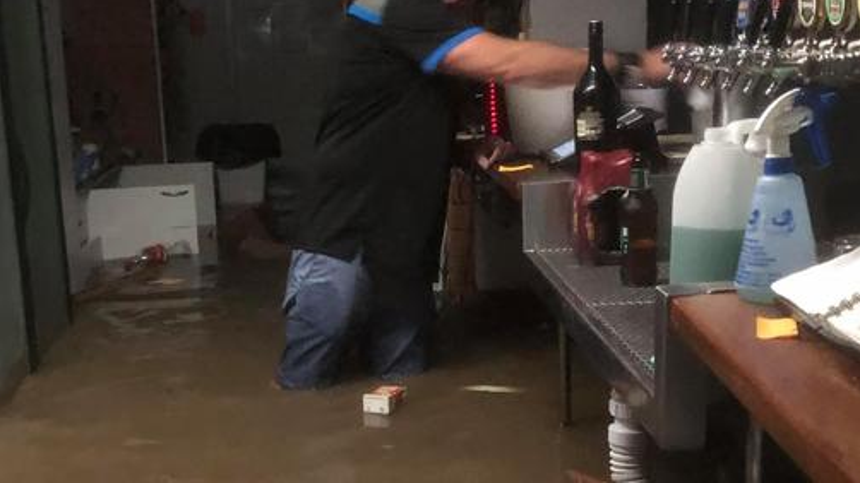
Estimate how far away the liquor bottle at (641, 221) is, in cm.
166.7
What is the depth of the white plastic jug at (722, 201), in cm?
133.4
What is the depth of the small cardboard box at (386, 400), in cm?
260.2
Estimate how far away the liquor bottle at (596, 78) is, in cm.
221.5
